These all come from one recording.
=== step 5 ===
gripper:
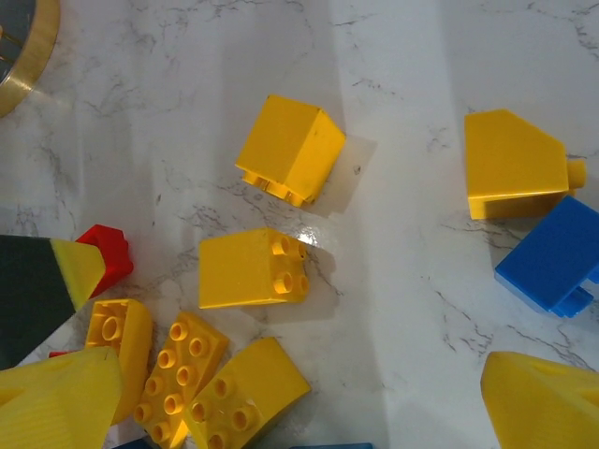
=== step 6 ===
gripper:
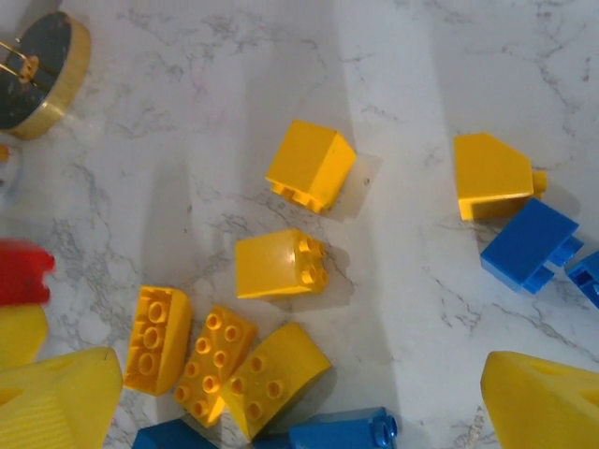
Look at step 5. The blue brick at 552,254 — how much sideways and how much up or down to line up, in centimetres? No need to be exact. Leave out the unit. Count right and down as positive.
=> 8, -2
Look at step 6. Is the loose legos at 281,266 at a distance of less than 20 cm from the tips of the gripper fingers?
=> yes
